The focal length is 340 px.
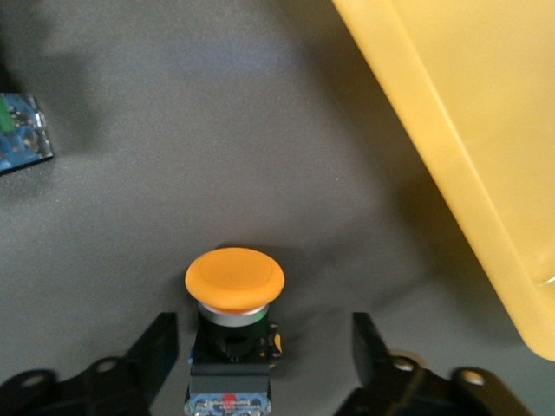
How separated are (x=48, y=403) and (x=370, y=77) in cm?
15.7

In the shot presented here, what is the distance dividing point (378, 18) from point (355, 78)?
3.1 cm

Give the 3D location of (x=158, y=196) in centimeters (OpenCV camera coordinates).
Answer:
(-5.1, -0.5, 14.1)

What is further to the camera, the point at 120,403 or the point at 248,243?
the point at 248,243

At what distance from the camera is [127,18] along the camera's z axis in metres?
0.12

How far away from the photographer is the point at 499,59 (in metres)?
0.14

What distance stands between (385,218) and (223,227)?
75 millimetres

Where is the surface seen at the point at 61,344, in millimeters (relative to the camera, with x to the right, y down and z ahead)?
(-102, 63, 155)

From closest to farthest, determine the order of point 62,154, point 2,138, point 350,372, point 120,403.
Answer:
point 120,403 → point 2,138 → point 62,154 → point 350,372

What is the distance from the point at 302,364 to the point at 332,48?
15.2cm

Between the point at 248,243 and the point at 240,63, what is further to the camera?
the point at 248,243

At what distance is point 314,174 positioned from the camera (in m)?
0.15

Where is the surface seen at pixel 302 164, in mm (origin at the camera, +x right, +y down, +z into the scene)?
(10, -19, 144)

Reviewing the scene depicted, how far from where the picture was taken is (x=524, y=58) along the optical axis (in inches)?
5.60

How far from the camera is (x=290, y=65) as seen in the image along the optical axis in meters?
0.13

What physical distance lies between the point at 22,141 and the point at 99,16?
0.05 meters

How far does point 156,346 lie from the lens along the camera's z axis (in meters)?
0.13

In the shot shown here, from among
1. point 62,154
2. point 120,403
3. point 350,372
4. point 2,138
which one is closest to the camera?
point 120,403

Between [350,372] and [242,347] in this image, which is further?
[350,372]

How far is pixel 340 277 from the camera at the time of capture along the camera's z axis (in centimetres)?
16.3

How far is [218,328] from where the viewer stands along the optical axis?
0.418 feet

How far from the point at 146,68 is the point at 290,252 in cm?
9.7

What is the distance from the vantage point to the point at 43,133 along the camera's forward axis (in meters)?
0.13
